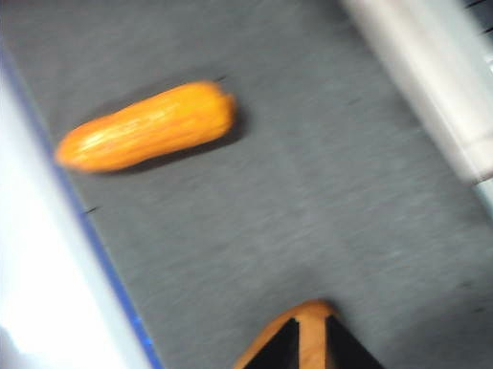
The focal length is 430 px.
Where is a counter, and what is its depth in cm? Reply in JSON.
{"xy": [312, 211], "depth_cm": 37.0}
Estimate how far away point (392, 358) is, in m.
0.36
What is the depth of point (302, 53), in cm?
39.6
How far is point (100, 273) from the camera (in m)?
0.34
